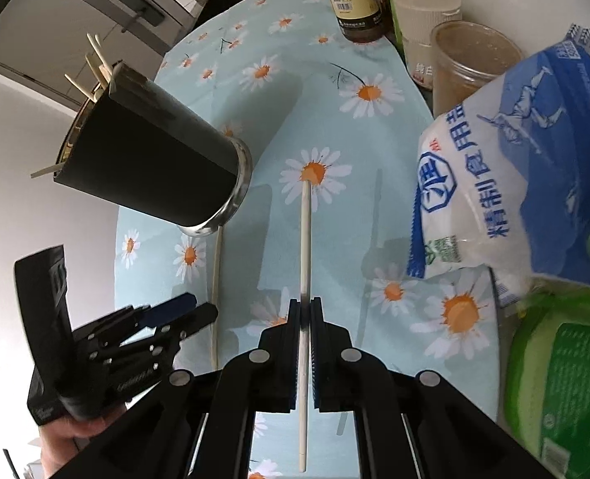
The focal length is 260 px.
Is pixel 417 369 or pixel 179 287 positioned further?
pixel 179 287

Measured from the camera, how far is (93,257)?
1103 millimetres

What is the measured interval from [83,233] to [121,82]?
1.434m

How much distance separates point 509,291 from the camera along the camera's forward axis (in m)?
0.119

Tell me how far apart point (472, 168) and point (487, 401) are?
0.162 meters

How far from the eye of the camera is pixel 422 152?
14.6cm

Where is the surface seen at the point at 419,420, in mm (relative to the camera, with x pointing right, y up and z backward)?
(36, -53, -54)

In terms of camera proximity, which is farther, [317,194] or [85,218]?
[85,218]

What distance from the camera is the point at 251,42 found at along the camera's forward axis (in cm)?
31.5

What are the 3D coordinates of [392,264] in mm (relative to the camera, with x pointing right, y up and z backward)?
(69, -18, -170)

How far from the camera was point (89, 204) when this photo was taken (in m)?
1.117

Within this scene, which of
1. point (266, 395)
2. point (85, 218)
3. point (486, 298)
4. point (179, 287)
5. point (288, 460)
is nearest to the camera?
point (266, 395)

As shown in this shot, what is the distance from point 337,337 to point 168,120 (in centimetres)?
18.0

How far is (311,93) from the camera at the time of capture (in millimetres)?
234

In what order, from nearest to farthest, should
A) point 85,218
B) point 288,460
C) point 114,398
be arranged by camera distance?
point 114,398
point 288,460
point 85,218

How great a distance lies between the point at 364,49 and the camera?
21.9 cm

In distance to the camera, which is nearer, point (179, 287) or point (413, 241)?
point (413, 241)

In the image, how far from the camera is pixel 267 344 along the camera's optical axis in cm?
8.9

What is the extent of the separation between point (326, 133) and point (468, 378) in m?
0.232

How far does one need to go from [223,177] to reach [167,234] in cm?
12.1

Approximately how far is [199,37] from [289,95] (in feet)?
1.415

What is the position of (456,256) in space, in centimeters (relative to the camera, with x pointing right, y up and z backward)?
(9.8, -1.0, -13.2)

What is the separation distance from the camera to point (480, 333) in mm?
131
